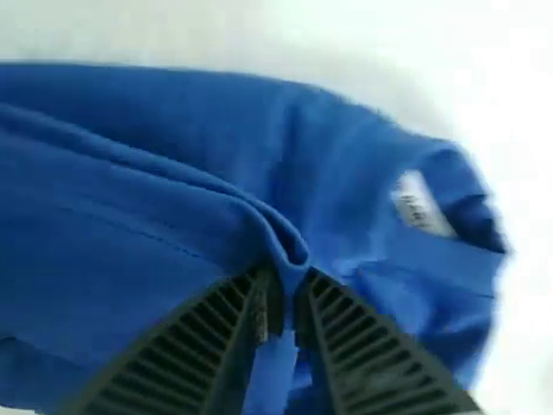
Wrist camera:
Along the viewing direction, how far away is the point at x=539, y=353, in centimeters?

18.3

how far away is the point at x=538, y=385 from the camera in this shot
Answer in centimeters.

18.8

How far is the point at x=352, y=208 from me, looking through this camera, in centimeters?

14.2

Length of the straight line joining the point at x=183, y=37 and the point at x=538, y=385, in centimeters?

16.8

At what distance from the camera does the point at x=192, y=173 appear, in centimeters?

14.5

